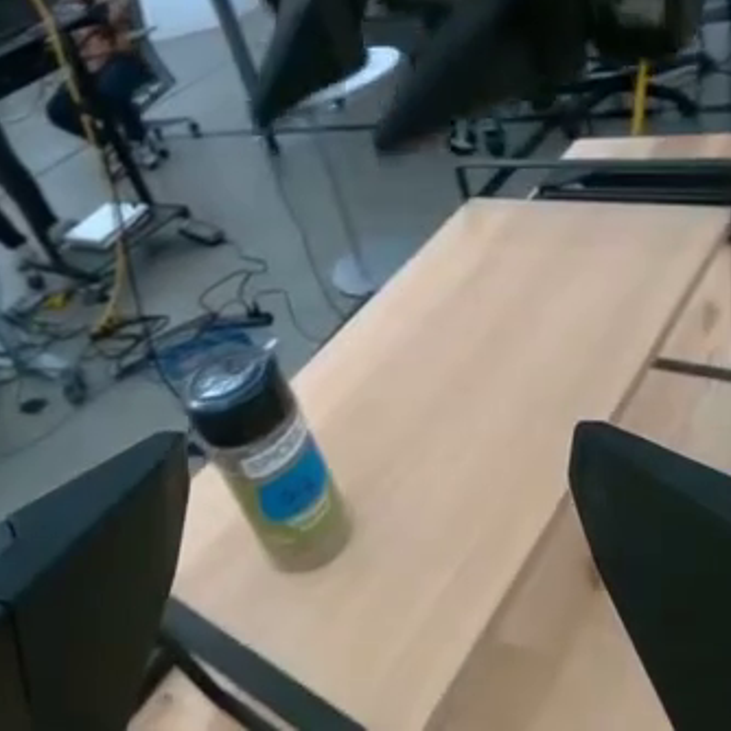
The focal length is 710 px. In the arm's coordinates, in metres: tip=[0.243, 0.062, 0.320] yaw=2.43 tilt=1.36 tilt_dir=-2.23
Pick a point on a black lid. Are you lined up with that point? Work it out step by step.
Black lid: pixel (239, 403)
Spot straight below the gripper: below the image
Offset right in the image: about -0.067 m
Offset up in the image: about 0.148 m
Image right, in the arm's axes = (cos(yaw), sin(yaw)) = (cos(2.43), sin(2.43)) = (-0.757, 0.653)
Image up, in the arm's axes = (-sin(yaw), cos(yaw)) = (-0.653, -0.757)
Move = offset right * image right + offset up * image up = -0.067 * (-0.757, 0.653) + 0.148 * (-0.653, -0.757) = (-0.046, -0.156) m
New position = tip + move = (0.243, 0.062) + (-0.046, -0.156) = (0.197, -0.094) m
Length of the move = sqrt((-0.046)^2 + (-0.156)^2) = 0.163 m
Lined up (within 0.02 m)? 0.163 >= 0.02, so no
